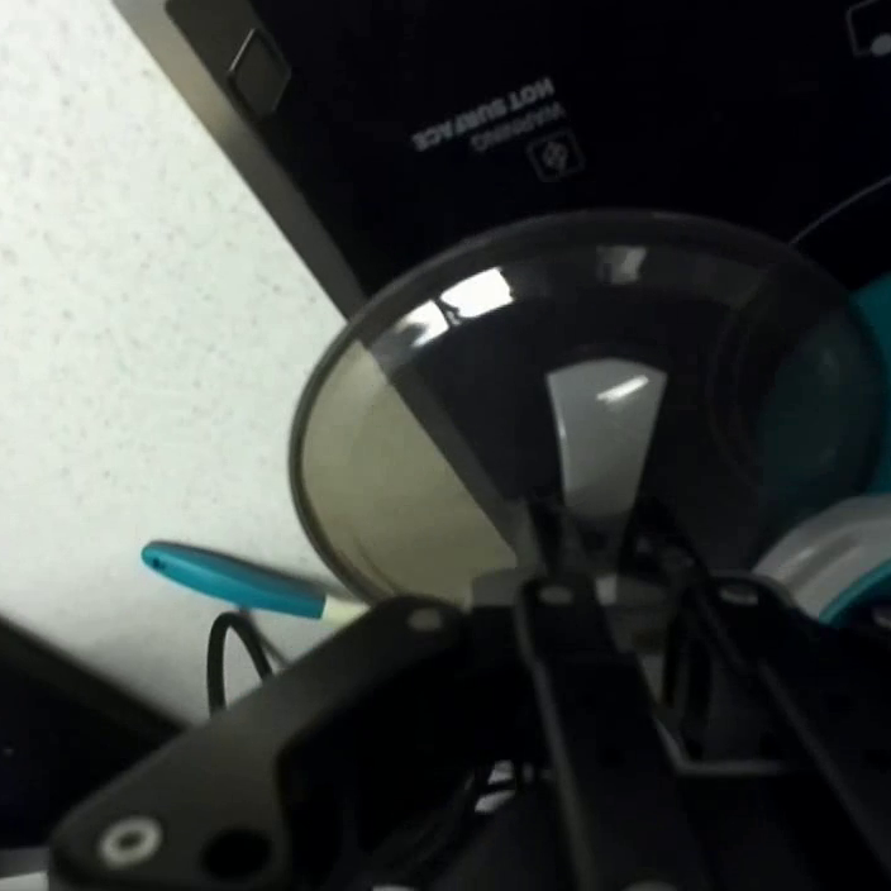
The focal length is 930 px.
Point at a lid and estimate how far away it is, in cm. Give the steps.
Location: (619, 355)
Opposite edges: (294, 434), (878, 364)
Span in the image = √((878 - 294)² + (434 - 364)²) = 588 px
Physical span ≈ 11.0 cm
Distance = focal length × physical span / span in the image = 930 × 11.0 / 588 = 17.4 cm
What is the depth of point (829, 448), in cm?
18.1
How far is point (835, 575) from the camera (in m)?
0.172
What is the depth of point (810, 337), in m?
0.165
